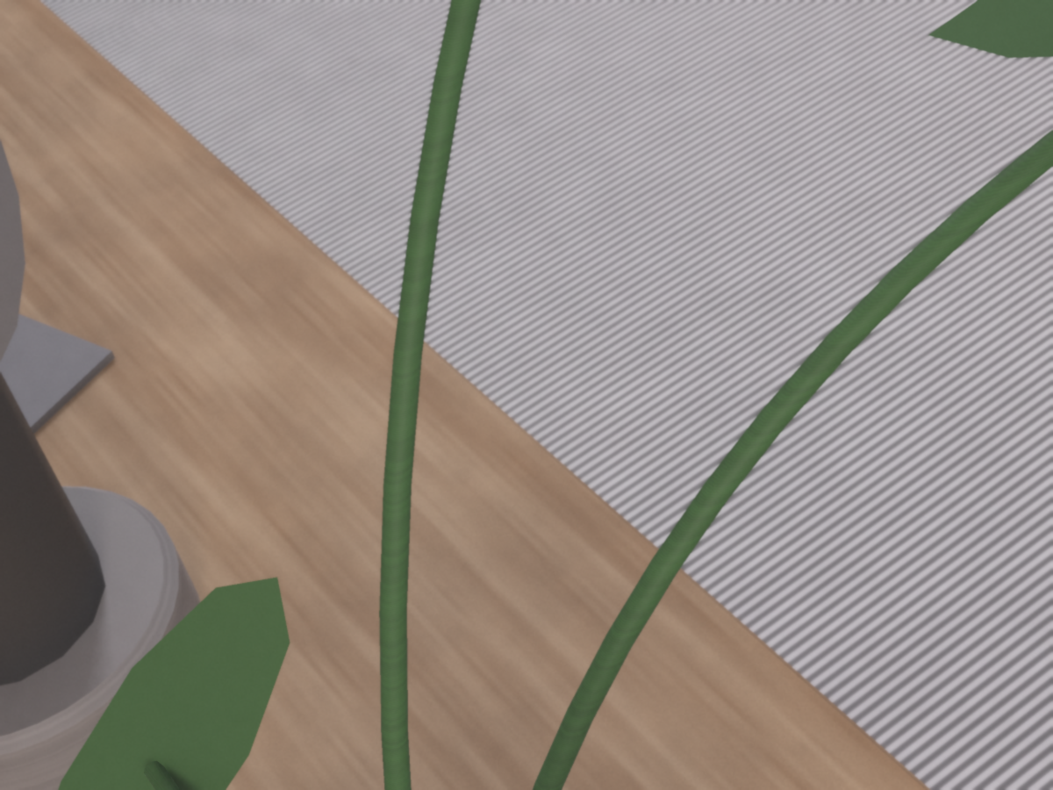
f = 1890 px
1. Give me the depth of point column 93, row 628.
1: 20.8 centimeters
2: 35.8 centimeters
3: 12.1 centimeters
4: 61.4 centimeters
4: 61.4 centimeters
2. Of point column 865, row 684 and point column 47, row 789, which sits deeper in the scene?
1: point column 47, row 789
2: point column 865, row 684
2: point column 865, row 684
3. What's farther from the viewpoint: point column 58, row 721 or point column 215, row 468?
1: point column 215, row 468
2: point column 58, row 721
1: point column 215, row 468
4. I want to know how far point column 1011, row 87 is from the camera.
1: 140.0 centimeters
2: 208.2 centimeters
3: 460.3 centimeters
4: 309.5 centimeters
2: 208.2 centimeters
5. Tell me how far into the scene point column 25, row 746 sits, measured from the camera.
1: 180.6 centimeters
2: 58.9 centimeters
3: 103.1 centimeters
4: 316.2 centimeters
2: 58.9 centimeters
6. Using depth, how far is point column 58, row 721 from point column 215, row 468?
1: 28.7 centimeters
2: 14.3 centimeters
3: 10.1 centimeters
4: 20.2 centimeters
2: 14.3 centimeters
7. What's the as-the-crow-flies distance from point column 47, row 789 to point column 1011, row 87?
1: 30.2 centimeters
2: 95.3 centimeters
3: 53.6 centimeters
4: 169.4 centimeters
4: 169.4 centimeters
